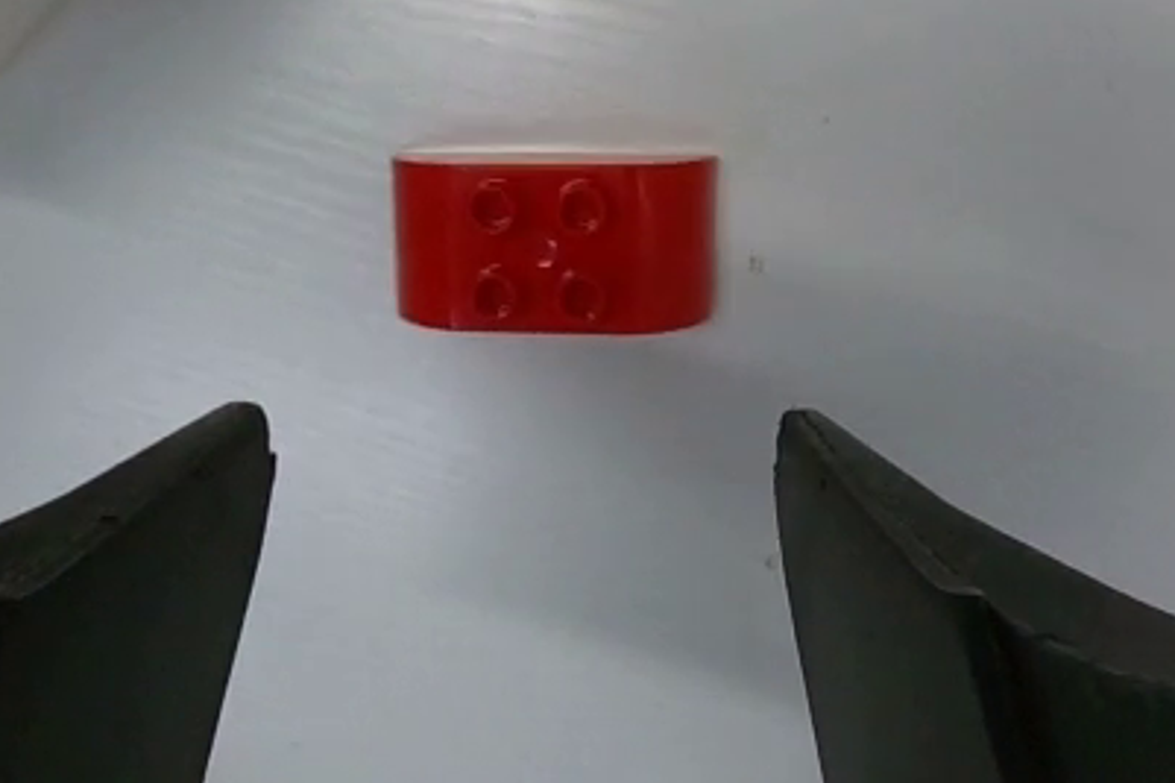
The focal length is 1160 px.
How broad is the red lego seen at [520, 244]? about 33 mm
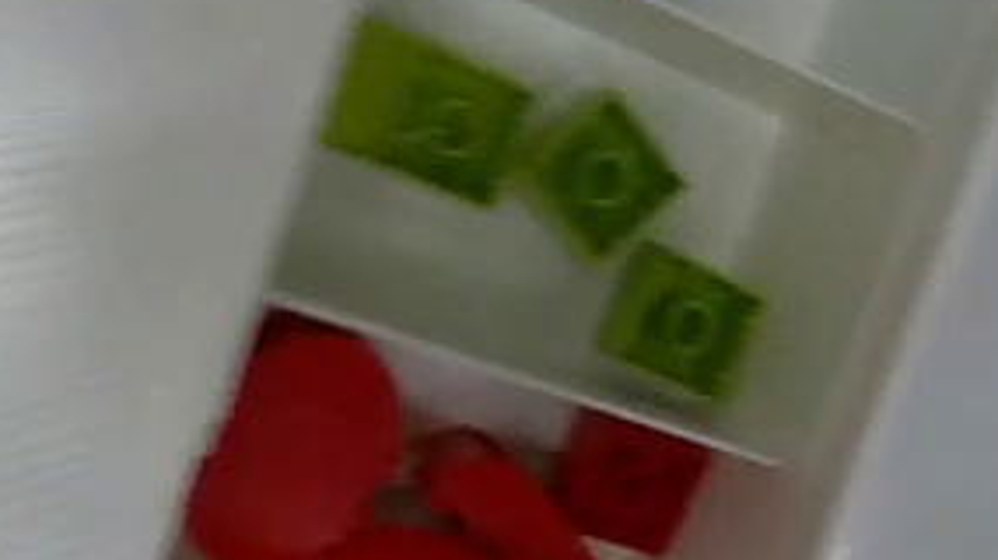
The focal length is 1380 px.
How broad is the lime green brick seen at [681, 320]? about 39 mm
